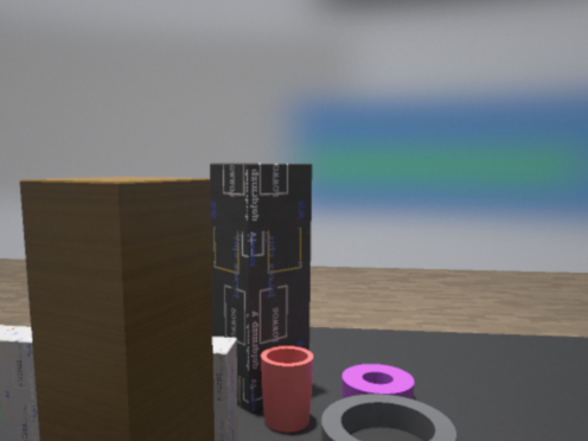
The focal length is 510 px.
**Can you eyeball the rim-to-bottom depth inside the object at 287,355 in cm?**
Approximately 5.5 cm.

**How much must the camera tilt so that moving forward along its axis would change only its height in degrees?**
Approximately 84 deg.

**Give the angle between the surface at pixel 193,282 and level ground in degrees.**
Approximately 90 deg.

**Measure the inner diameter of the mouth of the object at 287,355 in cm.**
Approximately 3.8 cm.

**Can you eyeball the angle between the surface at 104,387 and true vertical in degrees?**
Approximately 0 deg.

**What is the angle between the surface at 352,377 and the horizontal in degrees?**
Approximately 1 deg.

